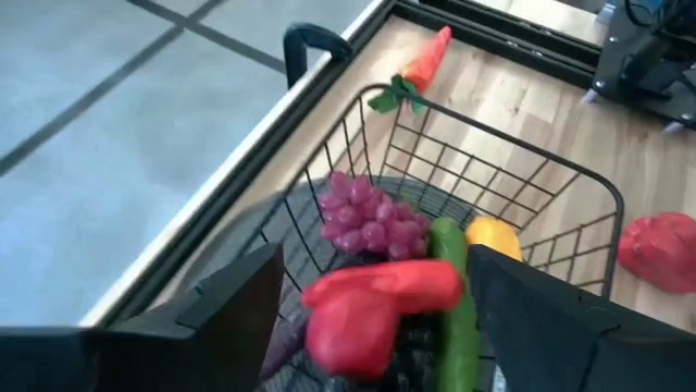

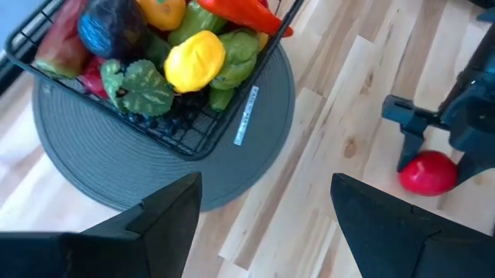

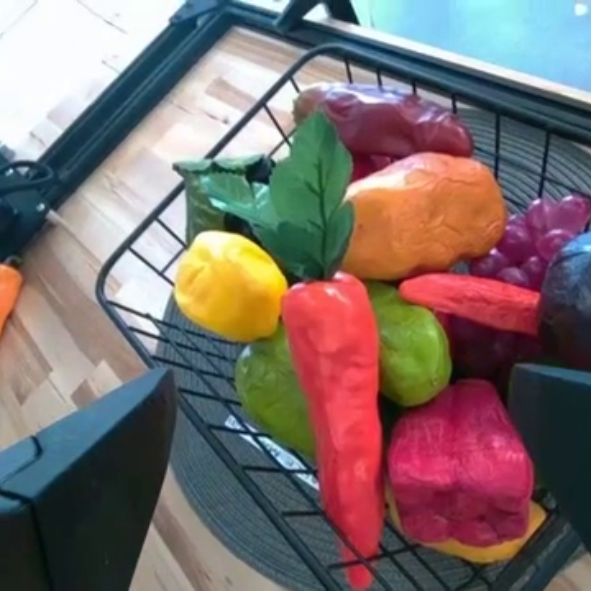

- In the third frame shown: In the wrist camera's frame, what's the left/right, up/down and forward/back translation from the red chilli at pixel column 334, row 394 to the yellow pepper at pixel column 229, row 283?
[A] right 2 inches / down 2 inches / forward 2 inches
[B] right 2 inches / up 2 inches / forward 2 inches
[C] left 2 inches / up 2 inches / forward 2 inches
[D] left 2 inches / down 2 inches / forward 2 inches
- [C] left 2 inches / up 2 inches / forward 2 inches
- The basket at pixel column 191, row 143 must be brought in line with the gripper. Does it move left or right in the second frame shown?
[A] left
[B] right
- [B] right
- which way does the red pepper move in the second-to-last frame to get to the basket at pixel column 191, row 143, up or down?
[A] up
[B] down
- [B] down
